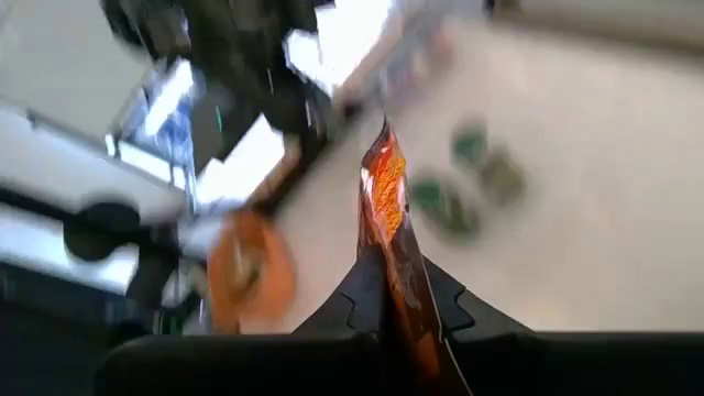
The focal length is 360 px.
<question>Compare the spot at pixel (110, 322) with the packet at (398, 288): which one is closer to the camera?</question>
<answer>packet at (398, 288)</answer>
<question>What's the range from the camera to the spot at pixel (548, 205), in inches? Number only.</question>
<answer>15.8</answer>
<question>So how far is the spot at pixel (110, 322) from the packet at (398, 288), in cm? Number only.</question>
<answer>92.4</answer>
